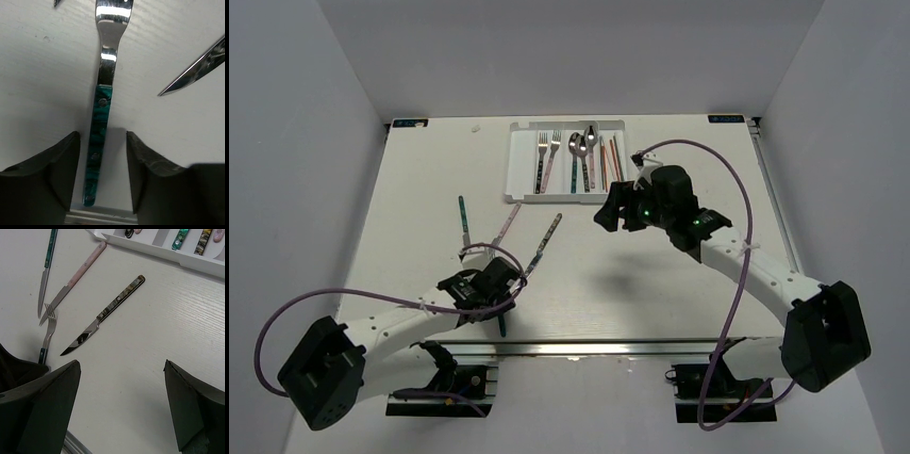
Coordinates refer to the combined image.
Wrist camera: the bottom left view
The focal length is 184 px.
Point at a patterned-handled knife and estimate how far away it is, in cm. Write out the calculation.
Pixel: (106, 313)
Edge pixels: (67, 353), (142, 275)
Apparent size = √((142 − 67)² + (353 − 275)²) = 108 px
Real size ≈ 21.7 cm
Depth = focal length × real size / apparent size = 184 × 21.7 / 108 = 37.0 cm
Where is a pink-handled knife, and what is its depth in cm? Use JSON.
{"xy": [76, 276], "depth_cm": 38.3}
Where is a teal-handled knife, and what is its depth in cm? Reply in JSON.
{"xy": [47, 266], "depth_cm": 42.4}
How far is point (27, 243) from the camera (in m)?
0.472
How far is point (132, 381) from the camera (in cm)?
31.7
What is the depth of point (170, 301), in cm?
29.8
